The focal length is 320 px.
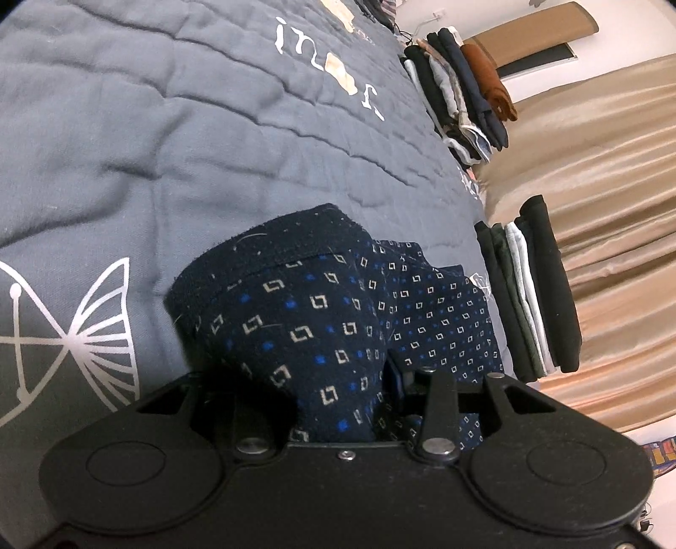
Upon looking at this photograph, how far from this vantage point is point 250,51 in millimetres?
177

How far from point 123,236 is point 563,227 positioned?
5.473 feet

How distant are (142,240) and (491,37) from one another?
2193 millimetres

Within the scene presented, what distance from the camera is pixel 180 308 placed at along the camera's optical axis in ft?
0.294

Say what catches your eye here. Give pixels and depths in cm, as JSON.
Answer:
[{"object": "grey quilted bed", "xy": [169, 127], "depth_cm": 11.0}, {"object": "beige curtain", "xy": [613, 211], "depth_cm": 110.9}, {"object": "dark navy garment", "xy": [321, 313], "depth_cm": 8.8}]

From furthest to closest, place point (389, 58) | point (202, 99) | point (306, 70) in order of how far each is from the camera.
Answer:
point (389, 58)
point (306, 70)
point (202, 99)

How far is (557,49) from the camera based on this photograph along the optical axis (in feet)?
4.030

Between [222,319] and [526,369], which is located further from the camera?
[526,369]

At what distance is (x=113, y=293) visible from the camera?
0.079 m

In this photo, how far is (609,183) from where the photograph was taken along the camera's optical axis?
44.01 inches

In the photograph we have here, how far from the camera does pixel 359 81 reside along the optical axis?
34.8cm

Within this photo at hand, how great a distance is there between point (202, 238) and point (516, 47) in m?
2.130

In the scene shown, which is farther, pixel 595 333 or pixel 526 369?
pixel 595 333

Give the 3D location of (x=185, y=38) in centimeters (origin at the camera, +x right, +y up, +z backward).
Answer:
(-9.5, 14.2, -12.7)

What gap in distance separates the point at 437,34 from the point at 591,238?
1.184 m

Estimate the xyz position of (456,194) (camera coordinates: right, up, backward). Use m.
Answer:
(0.210, 0.160, -0.565)

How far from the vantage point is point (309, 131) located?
0.212 meters

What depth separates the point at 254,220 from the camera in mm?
144
